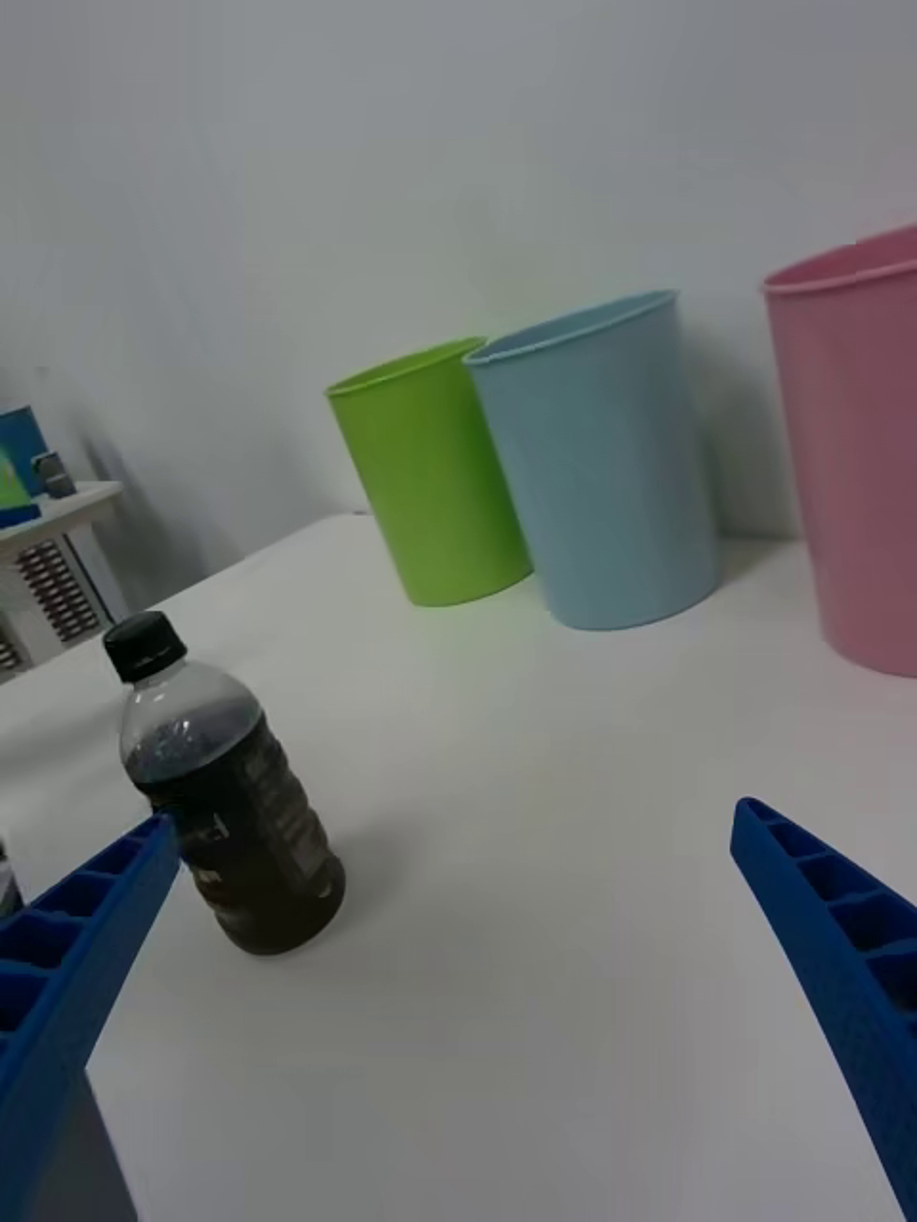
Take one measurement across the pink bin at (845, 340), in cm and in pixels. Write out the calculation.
Physical size ≈ 24.5 cm
Edges: (840, 249), (840, 652)
Size in the image = 652 − 249 = 403 px
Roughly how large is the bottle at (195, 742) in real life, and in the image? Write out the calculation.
Physical size ≈ 18.3 cm
Edges: (130, 617), (299, 942)
Size in the image = √((299 − 130)² + (942 − 617)²) = 366 px
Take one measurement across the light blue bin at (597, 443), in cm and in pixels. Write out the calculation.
Physical size ≈ 14.2 cm
Edges: (512, 496), (697, 442)
Size in the image = √((697 − 512)² + (496 − 442)²) = 193 px
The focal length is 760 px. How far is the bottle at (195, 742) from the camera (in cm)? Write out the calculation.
Depth = focal length × physical size ÷ size in the image = 760 × 18.3 ÷ 366 = 38.0 cm
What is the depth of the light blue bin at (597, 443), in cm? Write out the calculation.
Depth = focal length × physical size ÷ size in the image = 760 × 14.2 ÷ 193 = 55.9 cm
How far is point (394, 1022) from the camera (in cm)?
32.3
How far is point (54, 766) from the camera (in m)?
0.684
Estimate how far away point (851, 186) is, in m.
0.474
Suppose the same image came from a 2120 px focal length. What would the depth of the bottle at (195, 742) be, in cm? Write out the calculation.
Depth = focal length × physical size ÷ size in the image = 2120 × 18.3 ÷ 366 = 106.0 cm
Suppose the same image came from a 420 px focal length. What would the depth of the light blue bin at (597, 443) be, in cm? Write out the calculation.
Depth = focal length × physical size ÷ size in the image = 420 × 14.2 ÷ 193 = 30.9 cm
